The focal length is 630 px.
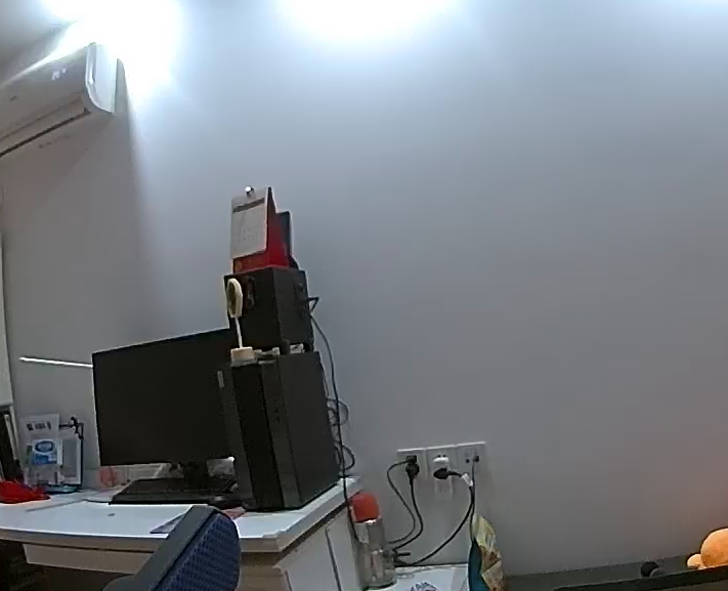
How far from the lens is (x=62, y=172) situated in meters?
2.174

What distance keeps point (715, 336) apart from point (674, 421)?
0.818 feet

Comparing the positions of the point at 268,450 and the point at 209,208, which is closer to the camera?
the point at 268,450

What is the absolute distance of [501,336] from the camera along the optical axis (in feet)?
5.312

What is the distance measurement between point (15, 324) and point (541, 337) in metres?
1.955

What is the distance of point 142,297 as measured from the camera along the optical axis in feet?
6.560

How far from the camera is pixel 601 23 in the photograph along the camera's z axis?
1.579m

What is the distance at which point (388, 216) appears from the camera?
1733mm

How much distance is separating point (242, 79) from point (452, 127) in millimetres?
718

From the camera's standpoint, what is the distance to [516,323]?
160.8 cm

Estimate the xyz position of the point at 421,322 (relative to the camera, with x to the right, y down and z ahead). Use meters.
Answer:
(0.153, 0.071, 1.689)

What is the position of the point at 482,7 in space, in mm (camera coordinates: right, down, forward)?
(314, -846, 1691)

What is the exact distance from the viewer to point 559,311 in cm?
157.4

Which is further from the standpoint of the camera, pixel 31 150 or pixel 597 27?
pixel 31 150

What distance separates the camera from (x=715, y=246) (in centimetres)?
145.5

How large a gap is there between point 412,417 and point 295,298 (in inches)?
17.59

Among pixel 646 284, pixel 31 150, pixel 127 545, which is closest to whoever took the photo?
pixel 127 545

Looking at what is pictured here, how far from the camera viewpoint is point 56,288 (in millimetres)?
2146

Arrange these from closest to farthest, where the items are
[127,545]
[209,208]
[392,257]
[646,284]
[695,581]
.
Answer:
[695,581], [127,545], [646,284], [392,257], [209,208]

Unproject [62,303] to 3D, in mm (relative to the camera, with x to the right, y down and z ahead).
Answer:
(-1114, 17, 2131)

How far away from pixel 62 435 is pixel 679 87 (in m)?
2.286

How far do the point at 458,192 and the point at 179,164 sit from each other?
926 mm
